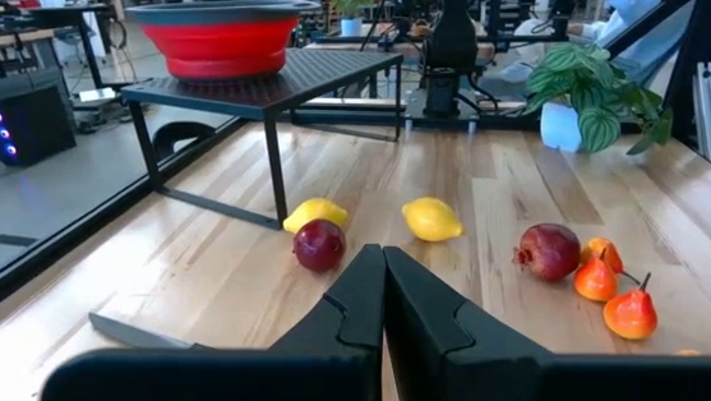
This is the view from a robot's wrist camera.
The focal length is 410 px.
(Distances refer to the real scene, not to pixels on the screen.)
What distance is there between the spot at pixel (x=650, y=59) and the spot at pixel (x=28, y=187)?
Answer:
About 349.3 cm, straight-line.
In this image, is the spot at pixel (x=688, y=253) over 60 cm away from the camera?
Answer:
Nope
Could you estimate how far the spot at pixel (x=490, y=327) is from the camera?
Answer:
I'd say 6.4 cm.
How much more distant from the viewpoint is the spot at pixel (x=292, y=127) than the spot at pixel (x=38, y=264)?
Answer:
The spot at pixel (x=292, y=127) is 40.6 cm farther back.
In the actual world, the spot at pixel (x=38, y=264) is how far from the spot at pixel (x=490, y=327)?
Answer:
roughly 46.8 cm
